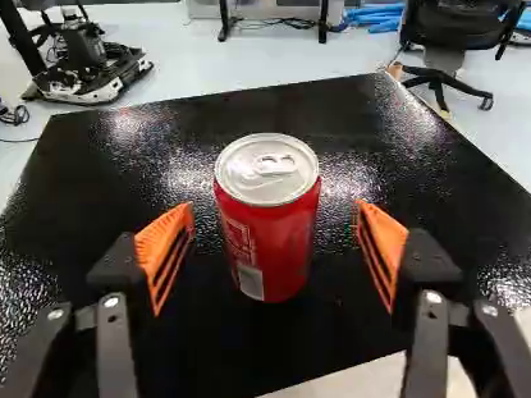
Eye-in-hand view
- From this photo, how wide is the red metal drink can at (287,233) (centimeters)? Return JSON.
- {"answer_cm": 5.1}
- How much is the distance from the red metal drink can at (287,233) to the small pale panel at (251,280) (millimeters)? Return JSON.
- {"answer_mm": 50}
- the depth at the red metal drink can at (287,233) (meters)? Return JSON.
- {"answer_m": 0.157}
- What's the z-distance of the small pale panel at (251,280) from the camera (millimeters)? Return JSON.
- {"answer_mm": 186}
